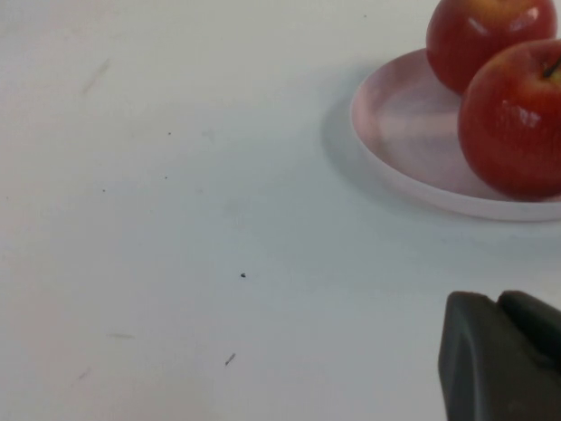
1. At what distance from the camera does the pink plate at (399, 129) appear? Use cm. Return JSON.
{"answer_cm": 36.9}
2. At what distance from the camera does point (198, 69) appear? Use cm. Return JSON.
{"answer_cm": 46.1}
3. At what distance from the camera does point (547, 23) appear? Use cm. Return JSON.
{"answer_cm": 33.6}
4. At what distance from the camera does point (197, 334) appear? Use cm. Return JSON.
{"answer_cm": 25.9}
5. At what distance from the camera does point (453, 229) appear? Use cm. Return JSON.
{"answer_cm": 30.1}
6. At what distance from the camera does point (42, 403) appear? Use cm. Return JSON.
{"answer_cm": 23.8}
